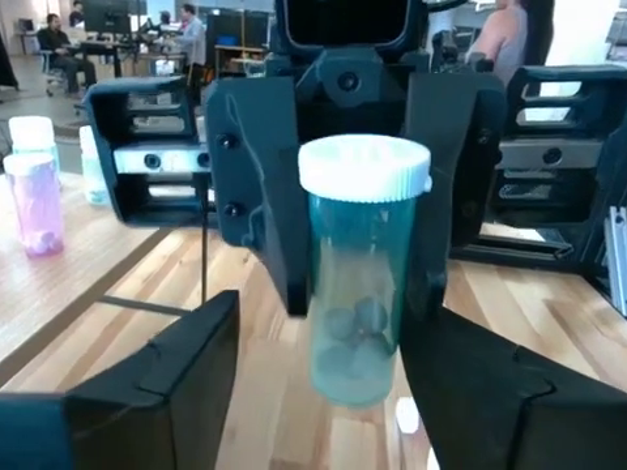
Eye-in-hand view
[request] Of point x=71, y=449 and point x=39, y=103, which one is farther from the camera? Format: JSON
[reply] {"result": "point x=39, y=103"}
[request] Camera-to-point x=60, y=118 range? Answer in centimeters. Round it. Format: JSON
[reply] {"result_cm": 478}
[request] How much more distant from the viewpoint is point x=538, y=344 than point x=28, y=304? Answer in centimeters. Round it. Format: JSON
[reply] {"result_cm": 27}
